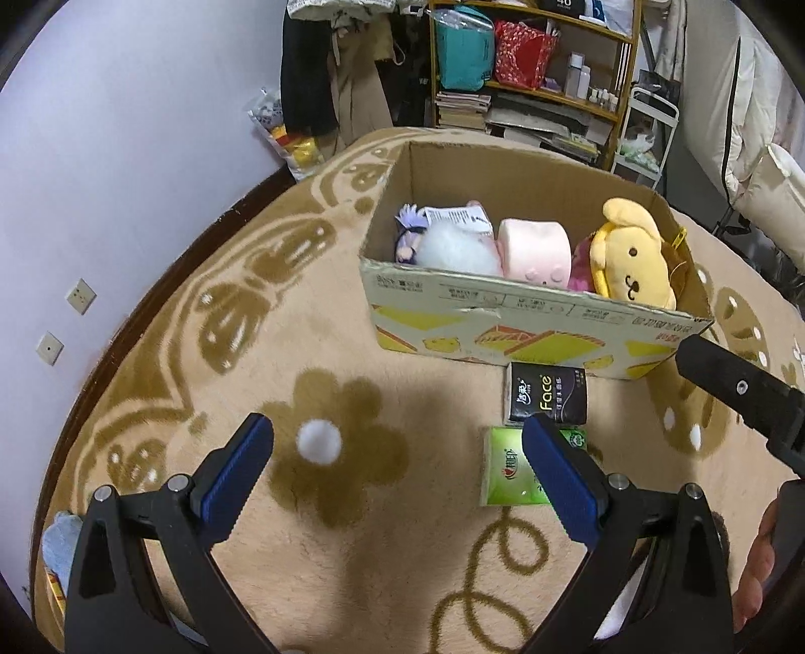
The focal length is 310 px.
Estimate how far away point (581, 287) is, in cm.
22.0
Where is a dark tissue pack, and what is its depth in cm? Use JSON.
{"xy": [554, 391], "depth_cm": 20.7}
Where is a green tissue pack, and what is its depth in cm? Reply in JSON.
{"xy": [509, 482], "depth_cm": 16.9}
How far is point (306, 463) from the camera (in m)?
0.202
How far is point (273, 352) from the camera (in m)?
0.258
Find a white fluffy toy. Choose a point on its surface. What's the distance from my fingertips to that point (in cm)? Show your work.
Where the fingertips would meet: at (397, 409), depth ≈ 13.1 cm
White fluffy toy: at (451, 248), depth ≈ 18.2 cm
Forward = object depth - fingertip depth = 18.2 - 13.1 = 5.1 cm
Right of the fingertips ≈ 3.3 cm
Down from the fingertips ≈ -8.3 cm
Distance = √(forward² + right² + down²) = √(5.1² + 3.3² + (-8.3)²) = 10.3 cm
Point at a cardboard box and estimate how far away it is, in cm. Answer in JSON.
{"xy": [457, 316], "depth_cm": 18.6}
